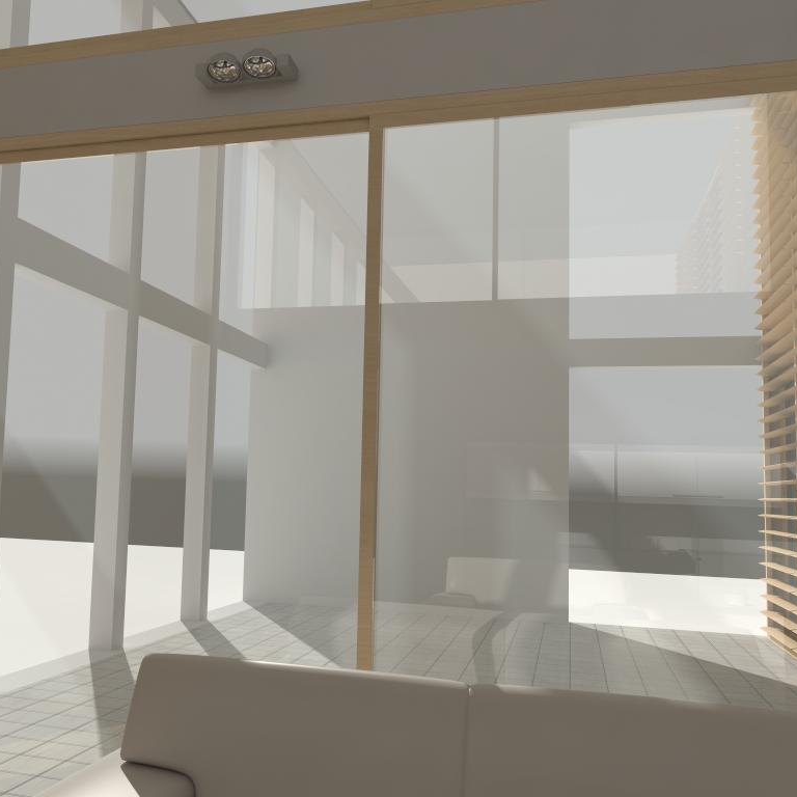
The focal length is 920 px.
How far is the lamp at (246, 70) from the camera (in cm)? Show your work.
Opposite edges: (194, 71), (294, 63)
Real size ≈ 36.8 cm
Size in pixels = √((294 - 194)² + (71 - 63)²) = 100 px
Distance from the camera = focal length · real size / size in pixels = 920 · 36.8 / 100 = 338.6 cm
